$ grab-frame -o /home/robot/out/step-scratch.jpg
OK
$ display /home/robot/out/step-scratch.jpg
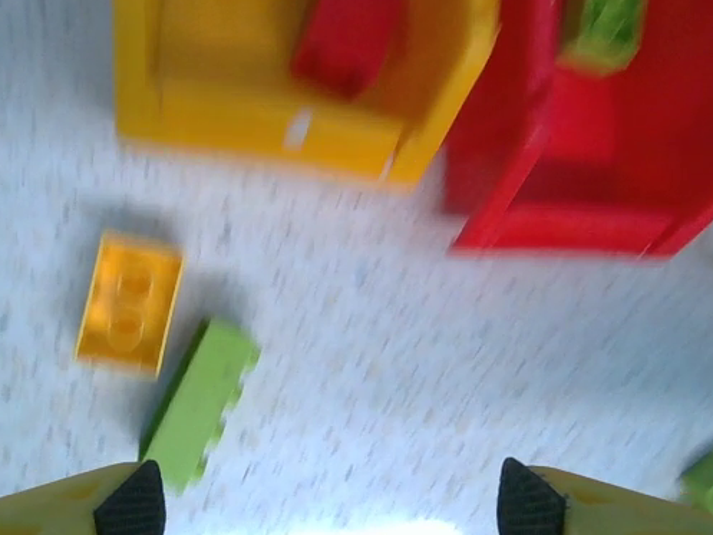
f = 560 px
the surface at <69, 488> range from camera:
75 mm.
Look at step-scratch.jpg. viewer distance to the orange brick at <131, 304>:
205 mm.
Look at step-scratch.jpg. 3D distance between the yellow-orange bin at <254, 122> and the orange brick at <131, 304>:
82 mm.
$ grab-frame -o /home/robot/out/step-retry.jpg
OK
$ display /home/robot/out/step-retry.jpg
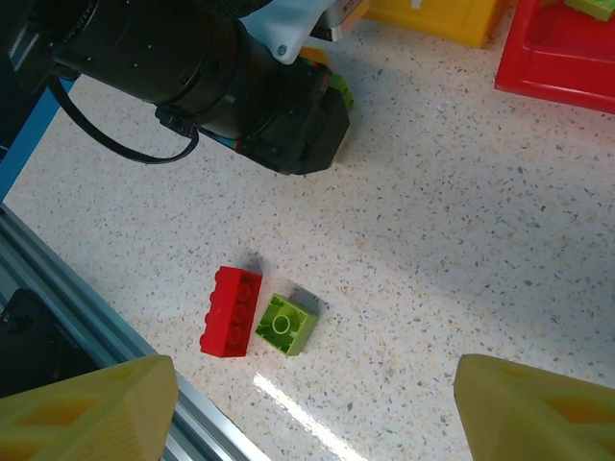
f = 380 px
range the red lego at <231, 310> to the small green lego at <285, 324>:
40 mm.
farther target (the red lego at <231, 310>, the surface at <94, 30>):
The red lego at <231, 310>.
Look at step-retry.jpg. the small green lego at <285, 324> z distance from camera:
266 mm.
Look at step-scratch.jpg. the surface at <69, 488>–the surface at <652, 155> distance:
292 mm.
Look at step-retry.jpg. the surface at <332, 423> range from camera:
250 mm.
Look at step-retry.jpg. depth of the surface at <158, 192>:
370 mm.
